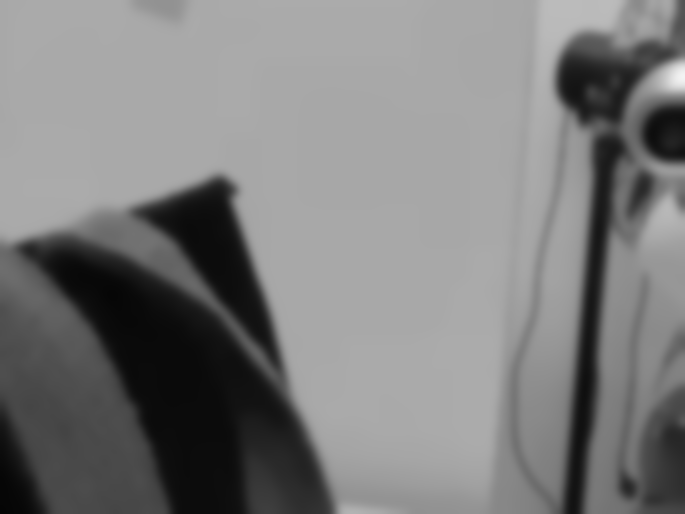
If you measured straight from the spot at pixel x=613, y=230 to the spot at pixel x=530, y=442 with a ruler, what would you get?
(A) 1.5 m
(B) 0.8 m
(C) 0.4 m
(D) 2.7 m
C

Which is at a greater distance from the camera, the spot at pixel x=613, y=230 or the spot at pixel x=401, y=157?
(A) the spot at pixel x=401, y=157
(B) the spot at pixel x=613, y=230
B

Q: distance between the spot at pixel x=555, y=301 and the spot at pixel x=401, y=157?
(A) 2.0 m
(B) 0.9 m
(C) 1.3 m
A

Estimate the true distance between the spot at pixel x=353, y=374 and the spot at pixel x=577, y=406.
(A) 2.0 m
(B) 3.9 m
A

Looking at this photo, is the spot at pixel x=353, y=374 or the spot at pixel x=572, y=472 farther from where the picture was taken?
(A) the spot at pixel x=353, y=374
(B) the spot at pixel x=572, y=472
B

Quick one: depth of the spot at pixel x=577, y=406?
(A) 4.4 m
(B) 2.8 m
B

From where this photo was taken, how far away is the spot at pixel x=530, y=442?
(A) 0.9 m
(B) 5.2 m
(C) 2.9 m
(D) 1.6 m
C

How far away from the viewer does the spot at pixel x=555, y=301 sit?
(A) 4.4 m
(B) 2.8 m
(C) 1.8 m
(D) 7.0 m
B

